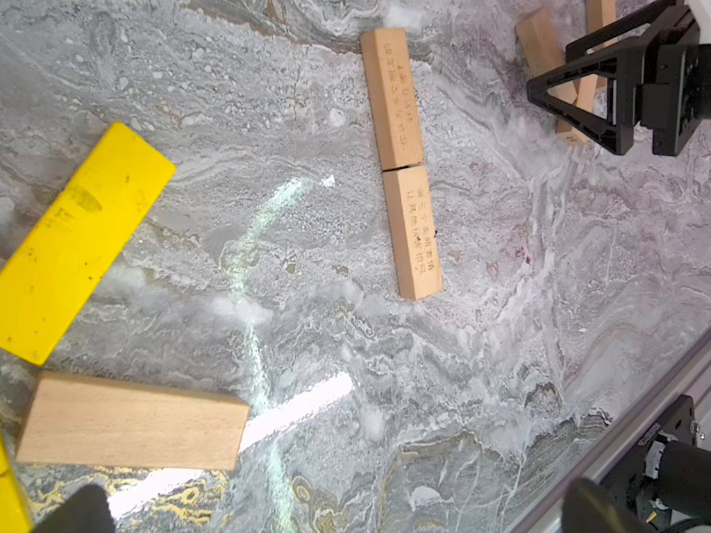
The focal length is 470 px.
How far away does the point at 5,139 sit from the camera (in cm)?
17.2

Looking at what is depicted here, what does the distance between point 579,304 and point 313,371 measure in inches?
10.91

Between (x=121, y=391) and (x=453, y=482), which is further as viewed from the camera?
(x=453, y=482)

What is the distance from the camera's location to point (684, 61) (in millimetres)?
261

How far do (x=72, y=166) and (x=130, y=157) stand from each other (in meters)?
0.025

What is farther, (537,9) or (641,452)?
(641,452)

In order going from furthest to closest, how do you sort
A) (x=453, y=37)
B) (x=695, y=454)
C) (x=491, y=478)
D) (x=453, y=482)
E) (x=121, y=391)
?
1. (x=695, y=454)
2. (x=491, y=478)
3. (x=453, y=482)
4. (x=453, y=37)
5. (x=121, y=391)

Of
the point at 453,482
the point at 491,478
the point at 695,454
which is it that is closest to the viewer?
the point at 453,482

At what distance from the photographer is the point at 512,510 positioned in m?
0.381

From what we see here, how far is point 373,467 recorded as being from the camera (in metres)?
0.293

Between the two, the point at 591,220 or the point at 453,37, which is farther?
the point at 591,220

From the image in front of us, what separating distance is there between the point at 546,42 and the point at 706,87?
11.7 centimetres

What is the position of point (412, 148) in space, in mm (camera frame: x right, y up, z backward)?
(33, 67, -279)

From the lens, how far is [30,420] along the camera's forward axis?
0.563ft

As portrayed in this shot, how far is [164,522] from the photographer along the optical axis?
8.61 inches

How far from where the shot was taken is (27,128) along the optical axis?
0.176 metres

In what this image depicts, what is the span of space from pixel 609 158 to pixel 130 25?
424 mm

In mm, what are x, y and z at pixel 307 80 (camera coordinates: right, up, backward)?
(-27, 96, -250)

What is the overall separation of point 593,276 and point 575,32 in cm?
20.4

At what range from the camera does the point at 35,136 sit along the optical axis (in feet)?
0.584

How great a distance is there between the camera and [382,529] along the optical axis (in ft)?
0.987

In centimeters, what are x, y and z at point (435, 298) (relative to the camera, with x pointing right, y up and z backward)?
(5.2, -1.9, -31.8)

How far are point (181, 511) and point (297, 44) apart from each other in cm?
22.7
